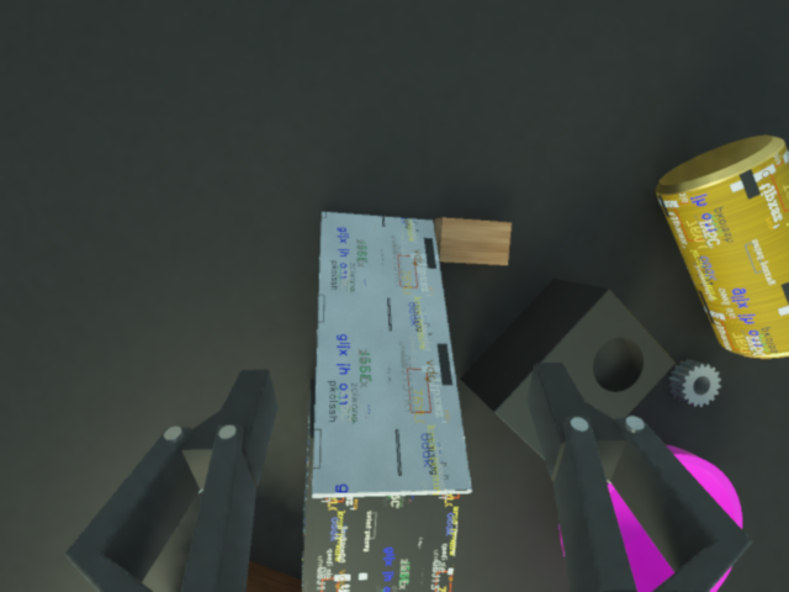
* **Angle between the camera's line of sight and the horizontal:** 78°
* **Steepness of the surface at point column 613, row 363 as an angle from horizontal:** 0°
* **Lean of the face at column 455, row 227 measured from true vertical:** 90°
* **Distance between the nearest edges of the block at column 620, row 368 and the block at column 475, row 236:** 3.6 cm
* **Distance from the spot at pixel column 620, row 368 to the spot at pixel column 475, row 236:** 11.2 cm
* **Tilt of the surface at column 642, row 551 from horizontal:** 51°
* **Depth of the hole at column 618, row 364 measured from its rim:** 1.1 cm
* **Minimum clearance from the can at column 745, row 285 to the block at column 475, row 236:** 9.5 cm
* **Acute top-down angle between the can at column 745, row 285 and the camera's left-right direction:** 60°
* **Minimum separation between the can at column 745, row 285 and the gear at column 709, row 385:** 1.6 cm
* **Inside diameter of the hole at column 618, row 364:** 3.1 cm
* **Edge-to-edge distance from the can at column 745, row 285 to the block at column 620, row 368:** 5.6 cm
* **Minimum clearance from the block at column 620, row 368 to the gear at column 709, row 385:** 5.5 cm
